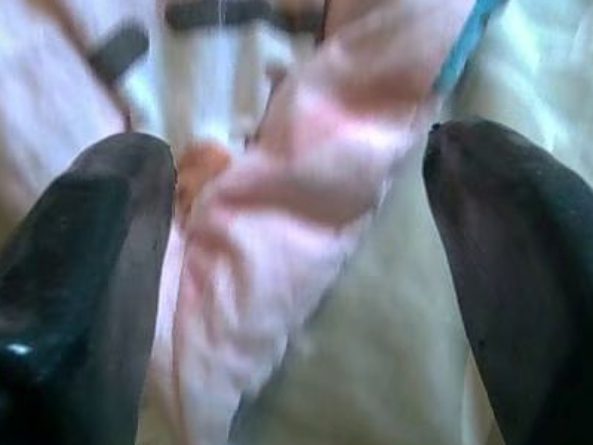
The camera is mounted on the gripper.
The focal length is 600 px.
1. Distance of the spot at column 163, row 101 from the lens?
(A) 6 inches
(B) 14 inches
(C) 3 inches
(A) 6 inches
2. From where this photo was taken, how far away is the spot at column 58, row 144?
(A) 6 inches
(B) 3 inches
(A) 6 inches
3. How far does the spot at column 63, row 206 lie from the point of view of this shot?
(A) 1 inch
(B) 3 inches
(B) 3 inches
